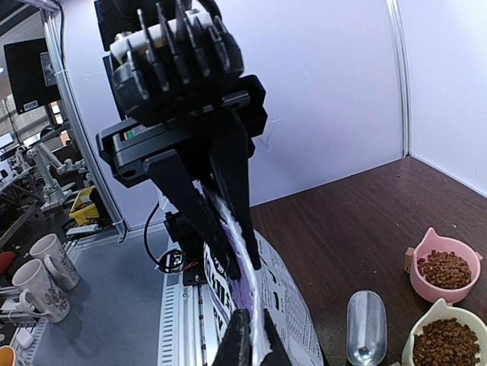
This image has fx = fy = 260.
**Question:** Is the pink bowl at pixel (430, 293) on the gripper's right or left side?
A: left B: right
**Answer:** B: right

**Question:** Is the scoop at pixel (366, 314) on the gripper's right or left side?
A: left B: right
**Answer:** B: right

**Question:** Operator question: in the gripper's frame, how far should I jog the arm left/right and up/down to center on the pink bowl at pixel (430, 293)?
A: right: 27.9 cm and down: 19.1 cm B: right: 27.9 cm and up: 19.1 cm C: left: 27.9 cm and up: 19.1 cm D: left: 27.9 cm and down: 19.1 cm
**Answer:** A: right: 27.9 cm and down: 19.1 cm

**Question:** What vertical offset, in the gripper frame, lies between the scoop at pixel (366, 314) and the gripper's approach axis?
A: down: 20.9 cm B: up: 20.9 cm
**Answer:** A: down: 20.9 cm

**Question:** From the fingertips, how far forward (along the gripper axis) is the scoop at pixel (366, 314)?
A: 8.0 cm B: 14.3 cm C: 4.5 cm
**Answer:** B: 14.3 cm

